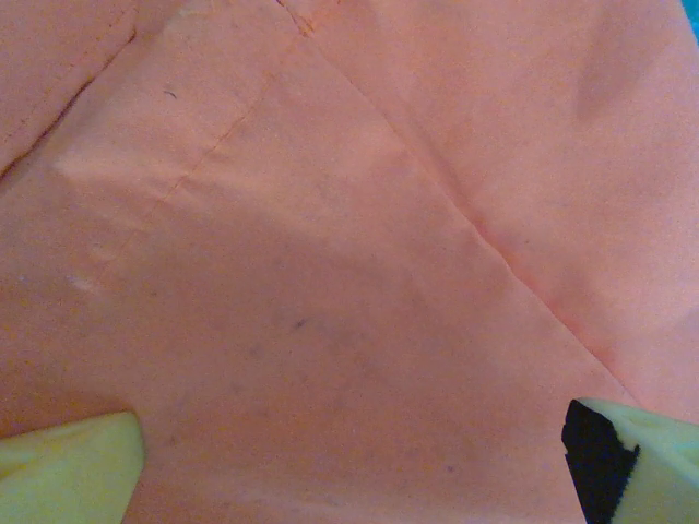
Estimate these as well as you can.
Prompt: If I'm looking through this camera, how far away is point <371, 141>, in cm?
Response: 10.6 centimetres.

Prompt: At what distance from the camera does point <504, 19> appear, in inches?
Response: 4.4 inches.

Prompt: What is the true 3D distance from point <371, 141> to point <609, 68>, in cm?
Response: 7.6 centimetres.

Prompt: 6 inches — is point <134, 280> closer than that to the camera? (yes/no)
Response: Yes.

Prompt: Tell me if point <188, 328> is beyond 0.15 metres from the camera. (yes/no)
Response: No.

